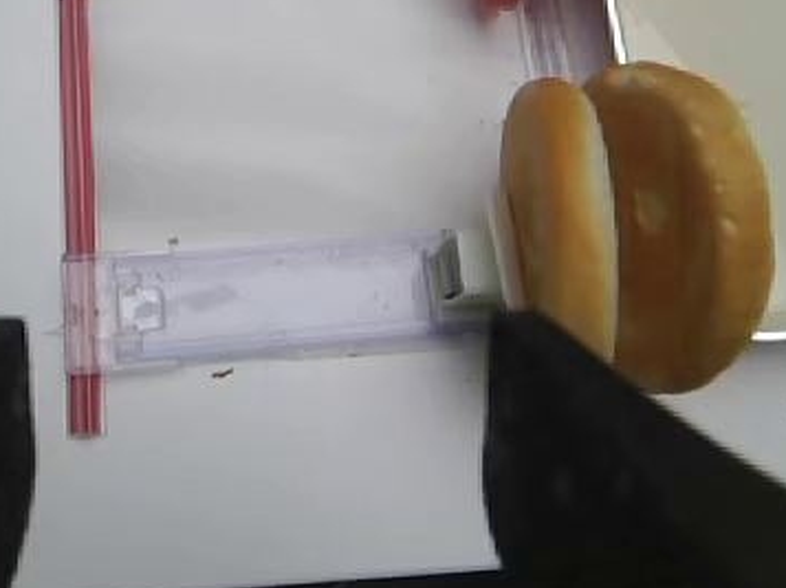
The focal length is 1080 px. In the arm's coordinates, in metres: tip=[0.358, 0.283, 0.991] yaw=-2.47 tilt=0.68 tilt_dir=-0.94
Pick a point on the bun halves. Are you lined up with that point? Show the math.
Bun halves: pixel (637, 227)
Spot straight below the gripper: (227, 446)
Gap right in the image ≈ 0.114 m
Gap up in the image ≈ 0.056 m
Image right, in the arm's axes = (cos(yaw), sin(yaw)) = (cos(-2.47), sin(-2.47)) = (-0.783, -0.622)
Image up, in the arm's axes = (-sin(yaw), cos(yaw)) = (0.622, -0.783)
Move = gap right · image right + gap up · image up = 0.114 · (-0.783, -0.622) + 0.056 · (0.622, -0.783) = (-0.054, -0.115) m
Goal = tip + move = (0.358, 0.283) + (-0.054, -0.115) = (0.304, 0.168) m
Distance to move = √((-0.054)² + (-0.115)²) = 0.127 m
Lined up (within 0.02 m)? 0.127 ≥ 0.02, so no
